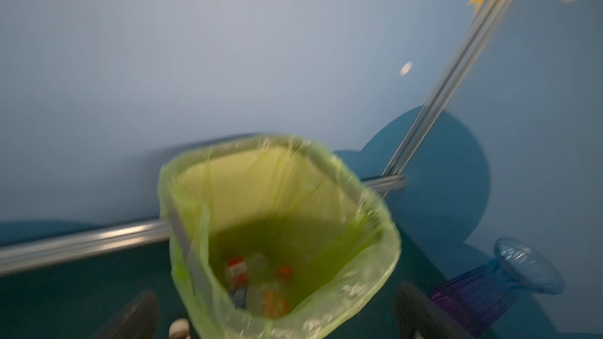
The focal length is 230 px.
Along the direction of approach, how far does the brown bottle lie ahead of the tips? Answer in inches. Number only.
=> 6.9
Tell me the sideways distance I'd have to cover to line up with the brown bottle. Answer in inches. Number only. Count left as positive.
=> 6.3
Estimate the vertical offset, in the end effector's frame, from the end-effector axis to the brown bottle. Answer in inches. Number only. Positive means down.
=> 13.8
